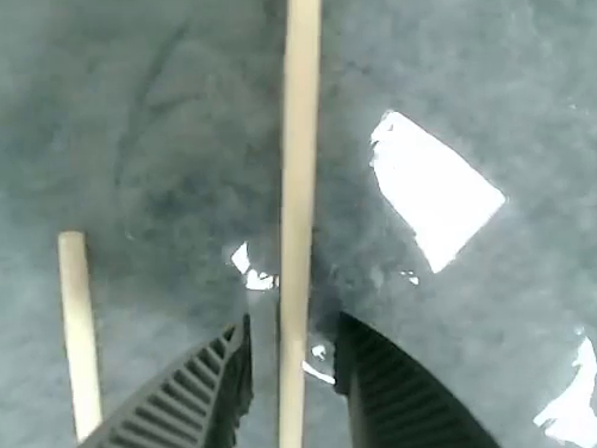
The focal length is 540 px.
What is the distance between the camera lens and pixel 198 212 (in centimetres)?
10.6

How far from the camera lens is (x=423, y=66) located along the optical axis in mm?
96

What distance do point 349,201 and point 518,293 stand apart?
0.150 ft

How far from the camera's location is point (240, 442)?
135mm

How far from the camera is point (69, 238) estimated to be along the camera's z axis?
4.16 inches

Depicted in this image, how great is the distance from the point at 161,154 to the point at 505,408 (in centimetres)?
10.5

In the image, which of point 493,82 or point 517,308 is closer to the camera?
point 493,82

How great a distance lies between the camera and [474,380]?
0.13 meters

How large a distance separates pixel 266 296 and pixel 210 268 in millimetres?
14

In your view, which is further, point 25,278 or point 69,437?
point 69,437

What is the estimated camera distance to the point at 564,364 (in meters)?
0.13

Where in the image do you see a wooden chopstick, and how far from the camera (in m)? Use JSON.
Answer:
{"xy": [302, 138], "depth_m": 0.101}

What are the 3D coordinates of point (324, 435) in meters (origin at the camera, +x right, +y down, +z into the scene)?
(0.007, 0.054, 0.137)

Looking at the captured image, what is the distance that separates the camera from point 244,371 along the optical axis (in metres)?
0.12

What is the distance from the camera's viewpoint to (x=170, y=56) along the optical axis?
0.303ft

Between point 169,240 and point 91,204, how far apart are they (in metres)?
0.02

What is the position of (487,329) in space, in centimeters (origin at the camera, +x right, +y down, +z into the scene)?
(4.4, 2.4, 12.4)
